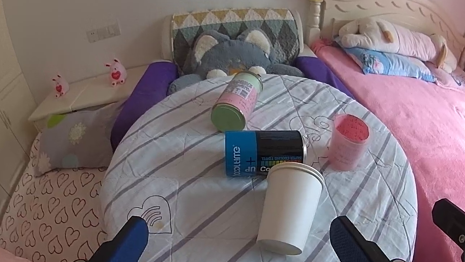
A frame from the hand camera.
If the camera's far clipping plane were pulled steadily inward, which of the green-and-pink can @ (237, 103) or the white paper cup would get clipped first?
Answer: The green-and-pink can
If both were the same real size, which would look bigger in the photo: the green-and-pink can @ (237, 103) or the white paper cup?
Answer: The white paper cup
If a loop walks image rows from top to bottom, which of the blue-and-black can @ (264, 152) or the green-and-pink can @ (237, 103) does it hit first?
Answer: The green-and-pink can
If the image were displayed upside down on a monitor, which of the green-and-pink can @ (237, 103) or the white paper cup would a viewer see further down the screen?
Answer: The green-and-pink can
